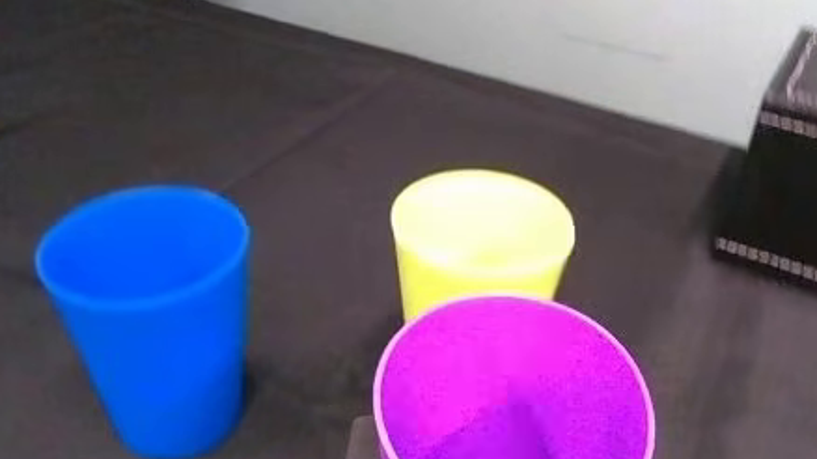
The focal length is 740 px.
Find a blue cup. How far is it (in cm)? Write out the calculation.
Position in the image: (142, 269)
Endpoints: (114, 192), (232, 430)
Apparent size = √((232 − 114)² + (430 − 192)²) = 266 px
Physical size ≈ 9.6 cm
Depth = focal length × physical size / apparent size = 740 × 9.6 / 266 = 26.7 cm
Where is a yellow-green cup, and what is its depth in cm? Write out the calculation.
Position in the image: (474, 232)
Endpoints: (395, 250), (570, 222)
Apparent size = √((570 − 395)² + (250 − 222)²) = 177 px
Physical size ≈ 6.3 cm
Depth = focal length × physical size / apparent size = 740 × 6.3 / 177 = 26.3 cm
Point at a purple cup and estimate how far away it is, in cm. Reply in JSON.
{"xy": [512, 409], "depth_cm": 18.6}
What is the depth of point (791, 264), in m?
0.37
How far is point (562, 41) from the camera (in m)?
0.82
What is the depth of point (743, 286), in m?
0.38
